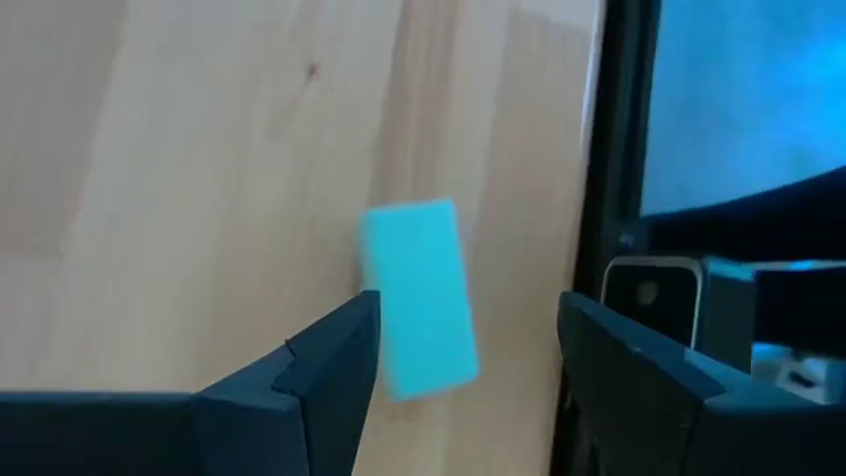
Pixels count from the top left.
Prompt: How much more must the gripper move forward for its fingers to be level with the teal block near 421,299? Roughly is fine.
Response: about 0.04 m

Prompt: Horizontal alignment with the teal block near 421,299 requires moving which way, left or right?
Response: left

